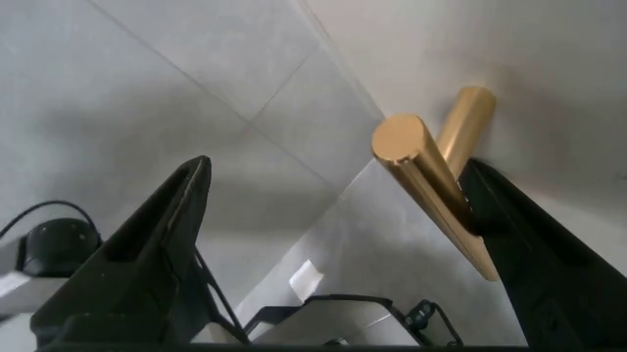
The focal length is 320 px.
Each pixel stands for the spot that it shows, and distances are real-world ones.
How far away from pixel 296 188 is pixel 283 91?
0.877 feet

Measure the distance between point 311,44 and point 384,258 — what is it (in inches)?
21.49

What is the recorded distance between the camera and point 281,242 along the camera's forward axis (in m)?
0.919

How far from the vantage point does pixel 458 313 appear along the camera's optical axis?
0.681m

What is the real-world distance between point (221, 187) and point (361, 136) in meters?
0.357

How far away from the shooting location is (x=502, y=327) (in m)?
0.628

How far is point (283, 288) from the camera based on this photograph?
963mm

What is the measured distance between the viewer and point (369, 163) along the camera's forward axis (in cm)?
89.0

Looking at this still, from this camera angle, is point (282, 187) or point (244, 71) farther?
point (282, 187)

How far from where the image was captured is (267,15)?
1.828 ft

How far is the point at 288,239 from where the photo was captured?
922mm

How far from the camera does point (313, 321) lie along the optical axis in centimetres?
60.7

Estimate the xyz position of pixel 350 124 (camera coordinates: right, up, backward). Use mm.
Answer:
(92, 119, -765)

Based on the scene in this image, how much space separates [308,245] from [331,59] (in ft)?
1.826

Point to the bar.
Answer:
(430,186)

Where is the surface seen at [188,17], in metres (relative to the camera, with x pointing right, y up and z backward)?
(-0.197, 0.253, -0.512)

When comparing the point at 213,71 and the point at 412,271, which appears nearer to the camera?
the point at 213,71
